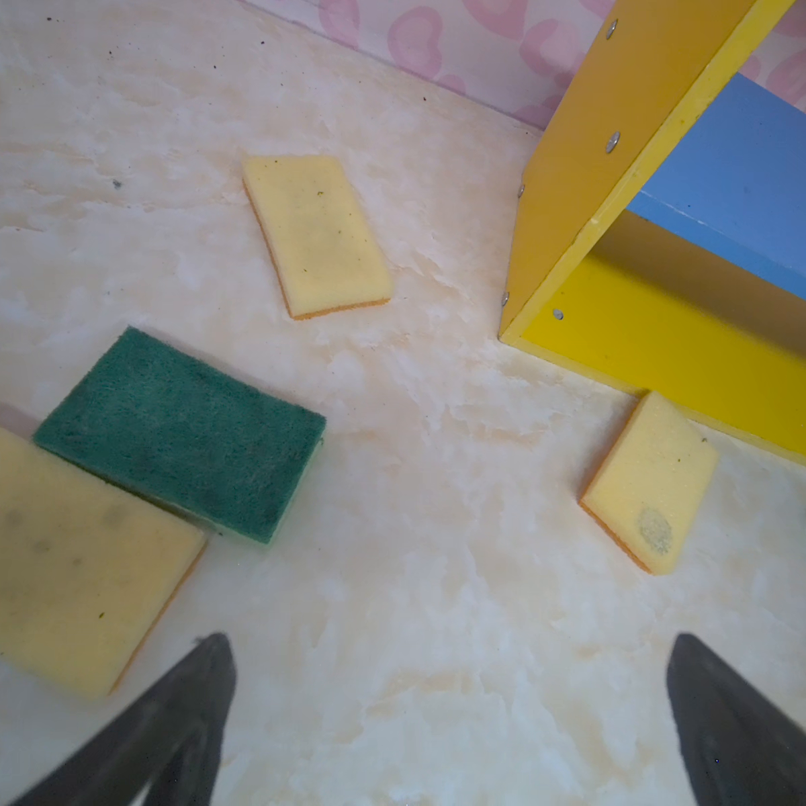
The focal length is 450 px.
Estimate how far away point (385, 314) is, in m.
0.324
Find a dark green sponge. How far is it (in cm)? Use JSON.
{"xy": [156, 424], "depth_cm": 22.5}
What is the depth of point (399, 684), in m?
0.234
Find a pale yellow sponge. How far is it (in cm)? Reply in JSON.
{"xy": [13, 552], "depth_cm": 18.6}
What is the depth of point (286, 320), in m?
0.296
